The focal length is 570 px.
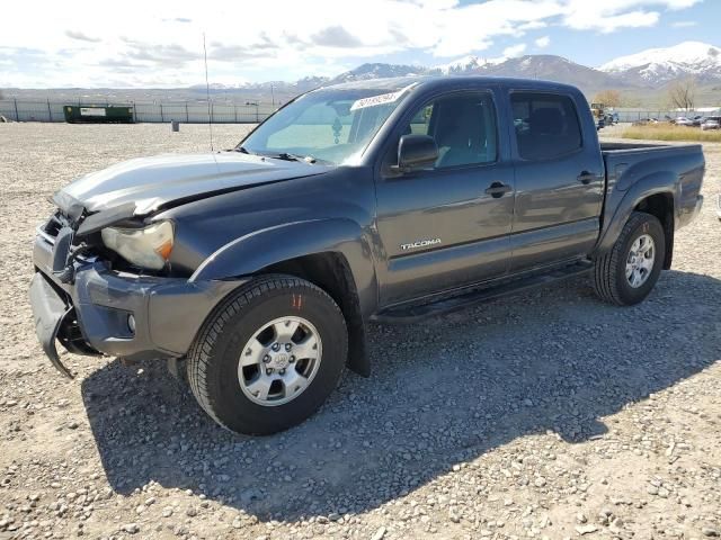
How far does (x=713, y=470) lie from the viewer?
2.90m

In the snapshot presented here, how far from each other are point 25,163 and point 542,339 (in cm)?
1612

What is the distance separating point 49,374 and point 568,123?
4.21 metres

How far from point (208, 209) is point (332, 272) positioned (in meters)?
0.83

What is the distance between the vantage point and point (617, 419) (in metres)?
3.37

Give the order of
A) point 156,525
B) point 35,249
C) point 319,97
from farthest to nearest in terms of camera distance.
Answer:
1. point 319,97
2. point 35,249
3. point 156,525

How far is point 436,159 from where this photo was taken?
3.36m

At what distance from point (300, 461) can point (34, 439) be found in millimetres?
1465

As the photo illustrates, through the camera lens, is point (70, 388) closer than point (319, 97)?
Yes

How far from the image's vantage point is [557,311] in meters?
5.02

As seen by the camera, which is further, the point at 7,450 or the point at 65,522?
the point at 7,450

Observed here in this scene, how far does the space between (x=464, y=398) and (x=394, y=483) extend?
37.1 inches

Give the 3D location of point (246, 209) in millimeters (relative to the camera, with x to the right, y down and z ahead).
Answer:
(-578, -305, 2898)

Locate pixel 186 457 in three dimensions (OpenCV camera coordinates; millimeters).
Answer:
(-904, 974, 2977)

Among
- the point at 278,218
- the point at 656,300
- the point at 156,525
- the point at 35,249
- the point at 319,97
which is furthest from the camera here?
the point at 656,300

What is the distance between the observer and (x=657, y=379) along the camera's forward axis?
384 centimetres

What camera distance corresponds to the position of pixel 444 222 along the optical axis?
3619 mm

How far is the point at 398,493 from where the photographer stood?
2.73 meters

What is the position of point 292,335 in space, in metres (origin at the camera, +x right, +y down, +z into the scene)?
(-0.37, 0.36, 3.11)

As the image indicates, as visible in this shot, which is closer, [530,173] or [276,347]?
[276,347]

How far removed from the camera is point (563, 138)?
4.44m

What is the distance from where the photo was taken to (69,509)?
2.60 meters

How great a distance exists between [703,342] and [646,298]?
0.97 meters
